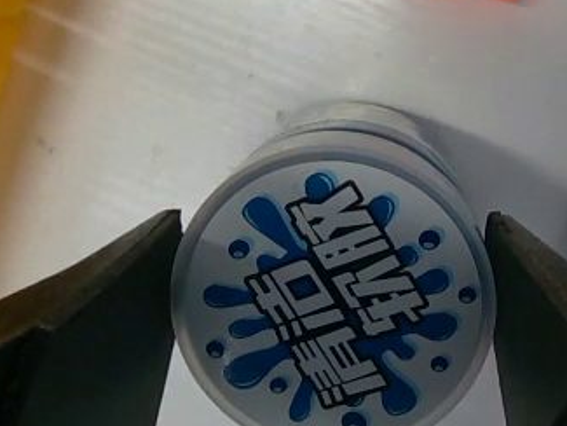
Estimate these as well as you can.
- Which is further off, pixel [75, 423] or pixel [505, 290]? Answer in a sentence.
- Pixel [505, 290] sits farther back.
- Quick one: depth of pixel [442, 294]? Answer in a sentence.
- It's about 0.124m away.
- What's the as-the-crow-flies distance from pixel [541, 327] to pixel [75, 423]? Tell me briefly.
- Straight line: 0.065m.
- So which is further, pixel [519, 308] or pixel [77, 257]? Answer in a sentence.
- Pixel [77, 257] is further away.
- Need depth of pixel [136, 170] from the camera. Tell me briefly.
- Approximately 0.219m.
- Find the distance between pixel [541, 327] and the camera. Tell me briefly.
- About 0.096m from the camera.
